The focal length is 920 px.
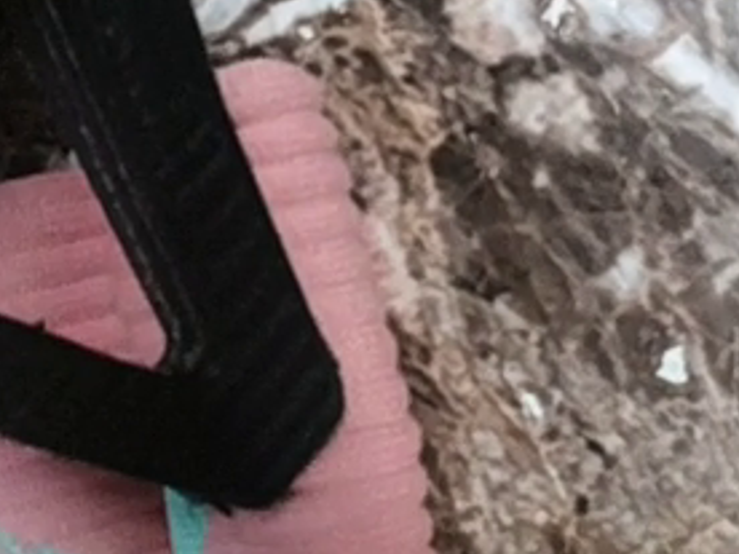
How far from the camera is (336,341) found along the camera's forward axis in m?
0.091

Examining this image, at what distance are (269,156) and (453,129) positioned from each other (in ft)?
0.079

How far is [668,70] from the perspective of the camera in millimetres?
96

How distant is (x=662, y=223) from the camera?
0.097m

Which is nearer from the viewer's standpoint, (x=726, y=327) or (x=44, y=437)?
(x=44, y=437)

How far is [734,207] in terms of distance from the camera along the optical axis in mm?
95

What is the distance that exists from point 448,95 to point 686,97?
2.7 centimetres

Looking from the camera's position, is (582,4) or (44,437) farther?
(582,4)

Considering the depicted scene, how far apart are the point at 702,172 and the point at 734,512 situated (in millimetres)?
38

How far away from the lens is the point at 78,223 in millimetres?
102

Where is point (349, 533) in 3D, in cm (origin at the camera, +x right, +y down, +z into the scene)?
(-0.2, 2.6, 9.0)

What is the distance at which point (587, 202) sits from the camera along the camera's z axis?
99 millimetres

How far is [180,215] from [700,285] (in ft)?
0.183

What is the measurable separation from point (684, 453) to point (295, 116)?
0.183ft

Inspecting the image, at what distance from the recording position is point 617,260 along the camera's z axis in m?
0.098

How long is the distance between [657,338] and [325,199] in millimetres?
39

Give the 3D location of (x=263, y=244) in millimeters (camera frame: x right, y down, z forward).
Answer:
(-9, -3, 81)

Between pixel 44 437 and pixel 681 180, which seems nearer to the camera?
pixel 44 437

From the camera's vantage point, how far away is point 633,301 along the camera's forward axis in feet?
0.322

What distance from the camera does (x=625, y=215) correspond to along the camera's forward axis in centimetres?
9.8

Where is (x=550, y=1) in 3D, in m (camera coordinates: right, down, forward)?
(0.021, -0.031, 0.100)
